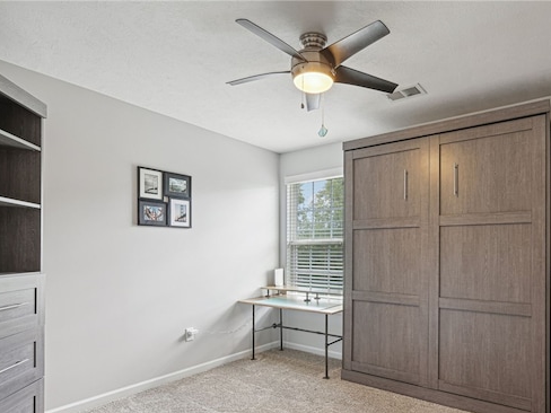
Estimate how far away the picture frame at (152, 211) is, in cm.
345.1
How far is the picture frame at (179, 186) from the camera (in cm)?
366.2
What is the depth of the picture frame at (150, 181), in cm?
343.9
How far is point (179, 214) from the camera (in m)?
3.69
